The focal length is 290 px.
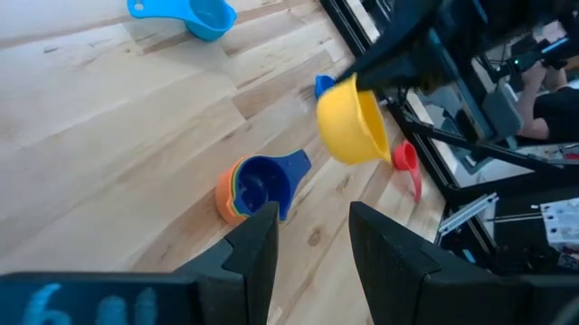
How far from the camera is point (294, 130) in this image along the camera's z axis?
0.481 meters

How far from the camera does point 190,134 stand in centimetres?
36.2

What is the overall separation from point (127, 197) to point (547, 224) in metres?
3.572

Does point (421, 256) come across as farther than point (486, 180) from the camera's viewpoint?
No

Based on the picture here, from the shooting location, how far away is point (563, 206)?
272.9 cm

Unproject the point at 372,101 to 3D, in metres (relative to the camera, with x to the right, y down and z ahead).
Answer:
(0.071, -0.056, 0.258)

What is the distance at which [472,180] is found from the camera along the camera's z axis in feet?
2.487

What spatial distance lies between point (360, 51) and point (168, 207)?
21.50 inches

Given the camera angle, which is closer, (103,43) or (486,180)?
(103,43)

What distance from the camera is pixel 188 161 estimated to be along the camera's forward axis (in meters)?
0.351

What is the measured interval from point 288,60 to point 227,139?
0.214m

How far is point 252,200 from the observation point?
36.0cm

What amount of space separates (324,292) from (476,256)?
1.931 ft

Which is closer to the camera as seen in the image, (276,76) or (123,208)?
(123,208)

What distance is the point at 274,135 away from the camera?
0.450 meters

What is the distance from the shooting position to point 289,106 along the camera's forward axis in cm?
49.0

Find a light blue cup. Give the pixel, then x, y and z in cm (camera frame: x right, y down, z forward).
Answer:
(195, 13), at (-12.8, -20.4, 39.2)

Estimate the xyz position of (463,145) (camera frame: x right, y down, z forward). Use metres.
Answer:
(0.391, -0.043, 0.659)
